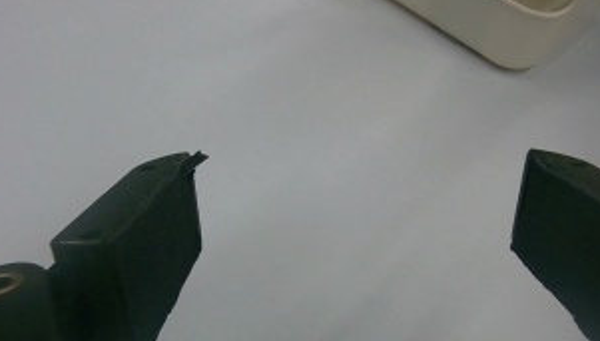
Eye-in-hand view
- Quick one: how much further out is the bin located at 497,26 than pixel 407,228 in cm?
- ~5.4 cm.
- Is pixel 495,336 more in the foreground than pixel 501,130?
- Yes.
- For my depth test, please say which of pixel 28,96 and pixel 278,264 is the farther object.
- Pixel 28,96.
- Is the gap between the camera and pixel 224,324 smaller than 8 cm?
- No.
- How far is pixel 28,96 from the bin located at 497,26 in cm?
- ~28.9 cm.
- distance from camera to pixel 569,14 in cm?
- ~26.0 cm.
